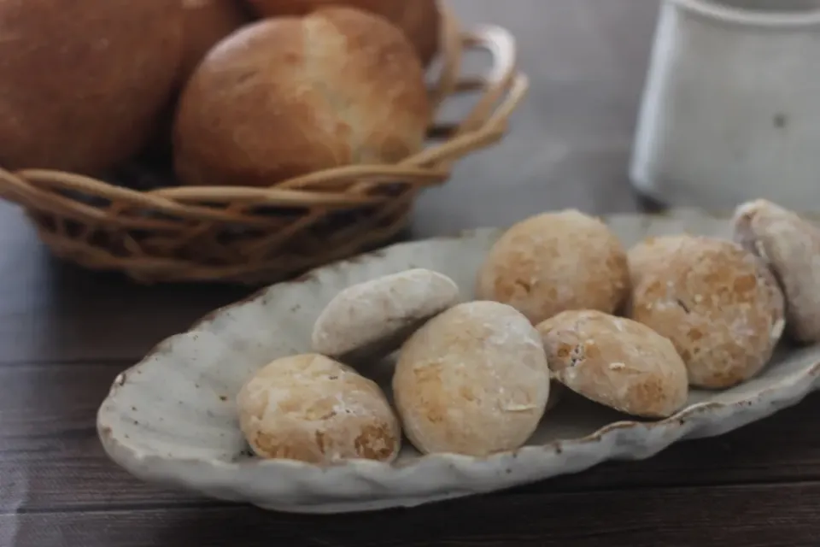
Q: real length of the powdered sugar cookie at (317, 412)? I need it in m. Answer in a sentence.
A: The object referred to as the powdered sugar cookie at (317, 412) is roughly 0.042 metres long.
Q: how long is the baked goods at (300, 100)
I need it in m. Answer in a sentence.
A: The physical length of the baked goods at (300, 100) comes to roughly 0.082 metres.
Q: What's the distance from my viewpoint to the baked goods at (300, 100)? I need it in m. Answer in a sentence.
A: The camera depth at the baked goods at (300, 100) is 0.448 metres.
